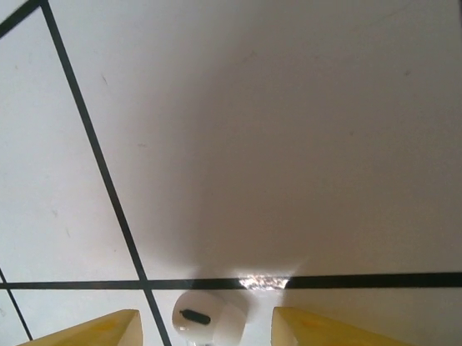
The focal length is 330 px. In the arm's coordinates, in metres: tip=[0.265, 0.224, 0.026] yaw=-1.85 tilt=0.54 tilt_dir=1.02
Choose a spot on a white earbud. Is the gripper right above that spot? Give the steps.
White earbud: at (203, 318)
Going straight down, the gripper lands at: (224, 303)
Offset right in the image ≈ -0.005 m
Offset up in the image ≈ -0.005 m
Image right, in the arm's axes = (cos(yaw), sin(yaw)) = (cos(-1.85), sin(-1.85)) = (-0.276, -0.961)
Image up, in the arm's axes = (-sin(yaw), cos(yaw)) = (0.961, -0.276)
Move = offset right · image right + offset up · image up = -0.005 · (-0.276, -0.961) + (-0.005) · (0.961, -0.276) = (-0.003, 0.006) m
New position = tip + move = (0.265, 0.224) + (-0.003, 0.006) = (0.262, 0.230) m
Distance to move = √((-0.003)² + 0.006²) = 0.007 m
Lined up (within 0.02 m)? 0.007 < 0.02, so yes
